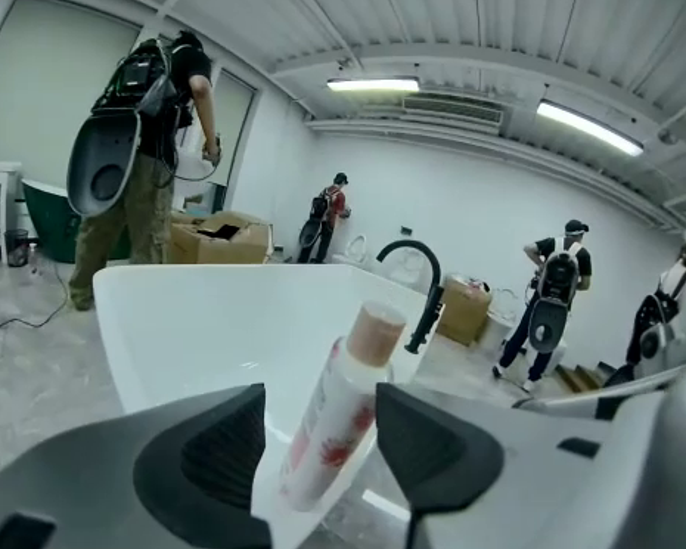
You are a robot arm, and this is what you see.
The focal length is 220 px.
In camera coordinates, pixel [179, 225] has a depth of 173.5 centimeters.
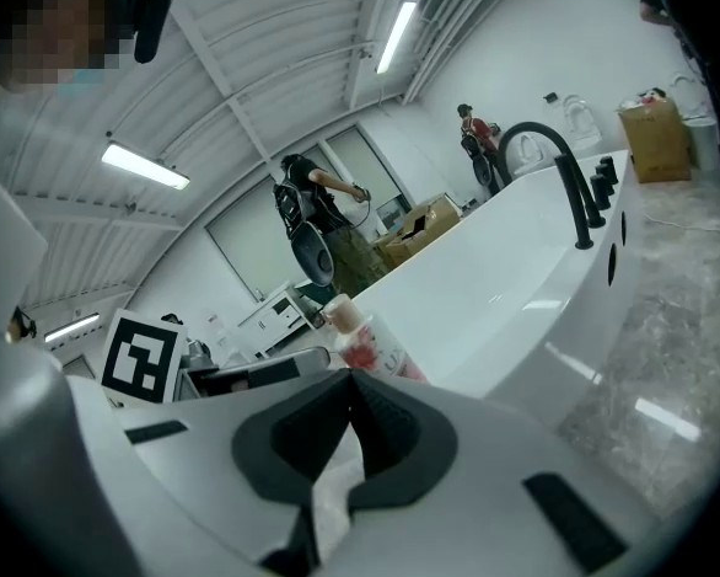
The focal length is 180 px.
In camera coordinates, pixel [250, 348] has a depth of 290.9 centimeters.
